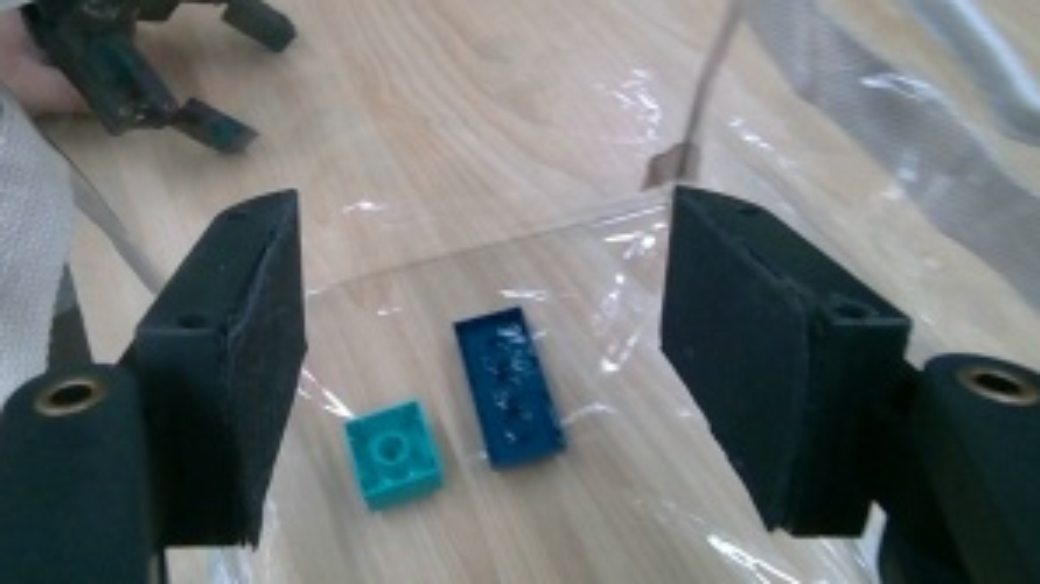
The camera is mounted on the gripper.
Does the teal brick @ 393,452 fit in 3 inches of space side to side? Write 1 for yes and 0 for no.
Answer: 1
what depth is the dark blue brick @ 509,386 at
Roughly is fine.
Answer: 12 inches.
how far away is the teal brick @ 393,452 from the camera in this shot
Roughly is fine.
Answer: 12 inches.
